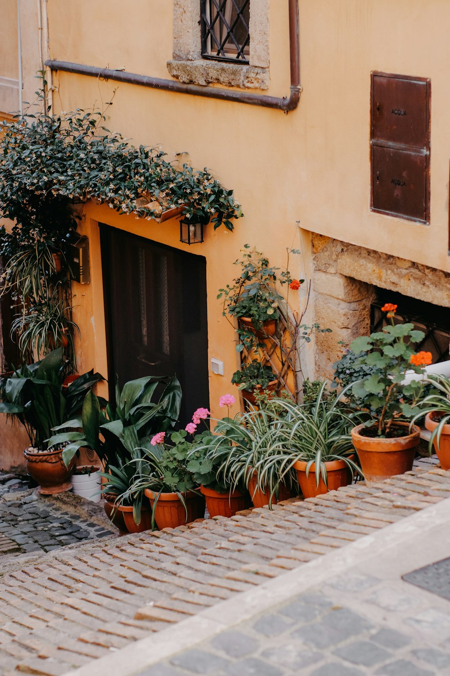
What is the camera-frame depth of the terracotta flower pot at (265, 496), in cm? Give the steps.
Edge pixels: (248, 490), (289, 490)
True size across the view ~ 24.9 cm
Size in the image = 289 - 248 = 41 px
Focal length ~ 840 px
Distance from the camera = focal length * true size / size in the image = 840 * 24.9 / 41 = 510.1 cm
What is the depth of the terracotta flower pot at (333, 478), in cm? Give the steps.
Edge pixels: (297, 477), (353, 477)
True size across the view ~ 31.8 cm
Size in the image = 353 - 297 = 56 px
Distance from the camera = focal length * true size / size in the image = 840 * 31.8 / 56 = 477.0 cm
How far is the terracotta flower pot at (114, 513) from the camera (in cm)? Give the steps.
Edge pixels: (108, 492), (120, 535)
True size across the view ~ 33.4 cm
Size in the image = sqrt((120 - 108)**2 + (535 - 492)**2) = 45 px
Distance from the camera = focal length * true size / size in the image = 840 * 33.4 / 45 = 623.5 cm
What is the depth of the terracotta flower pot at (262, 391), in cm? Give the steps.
Edge pixels: (242, 398), (277, 387)
True size across the view ~ 26.5 cm
Size in the image = sqrt((277 - 242)**2 + (398 - 387)**2) = 37 px
Distance from the camera = focal length * true size / size in the image = 840 * 26.5 / 37 = 601.6 cm
